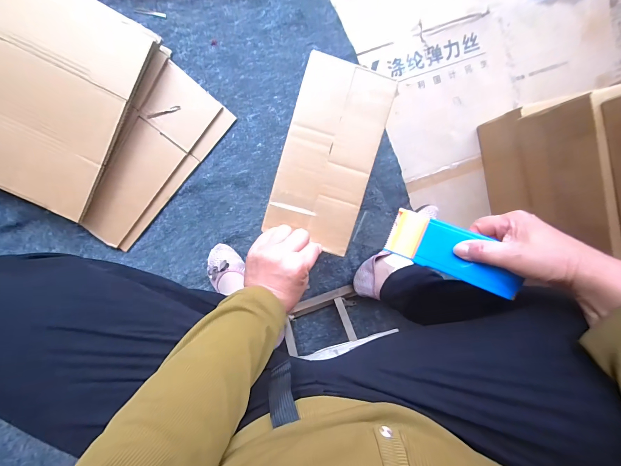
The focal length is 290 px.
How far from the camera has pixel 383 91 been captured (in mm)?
405

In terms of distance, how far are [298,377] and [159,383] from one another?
0.144 m

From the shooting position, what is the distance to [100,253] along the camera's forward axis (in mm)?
643

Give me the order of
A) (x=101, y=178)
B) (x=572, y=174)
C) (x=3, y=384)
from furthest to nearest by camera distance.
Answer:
(x=101, y=178)
(x=572, y=174)
(x=3, y=384)

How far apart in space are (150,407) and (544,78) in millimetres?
964

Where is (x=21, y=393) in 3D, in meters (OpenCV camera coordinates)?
(-0.277, 0.154, 0.278)

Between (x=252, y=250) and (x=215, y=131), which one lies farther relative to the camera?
(x=215, y=131)

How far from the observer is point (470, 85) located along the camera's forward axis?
2.169ft

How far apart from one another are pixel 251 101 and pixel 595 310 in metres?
0.646

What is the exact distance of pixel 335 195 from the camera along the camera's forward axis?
1.376 ft

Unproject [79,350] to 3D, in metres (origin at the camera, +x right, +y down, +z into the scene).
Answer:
(-0.236, 0.120, 0.296)

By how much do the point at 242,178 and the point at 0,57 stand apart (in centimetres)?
46.5

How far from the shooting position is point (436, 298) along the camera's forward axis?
49.1 cm

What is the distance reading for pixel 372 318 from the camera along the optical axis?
0.683 meters

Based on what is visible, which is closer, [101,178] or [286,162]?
[286,162]

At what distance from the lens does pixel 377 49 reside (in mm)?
633

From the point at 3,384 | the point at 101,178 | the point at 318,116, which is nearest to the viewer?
the point at 3,384

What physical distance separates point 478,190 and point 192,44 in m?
0.720

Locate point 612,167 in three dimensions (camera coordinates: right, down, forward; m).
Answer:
(0.436, -0.095, 0.413)

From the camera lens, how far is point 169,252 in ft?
2.127

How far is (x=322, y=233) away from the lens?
0.422m

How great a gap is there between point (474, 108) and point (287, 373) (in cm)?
70.2

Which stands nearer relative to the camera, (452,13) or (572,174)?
(572,174)
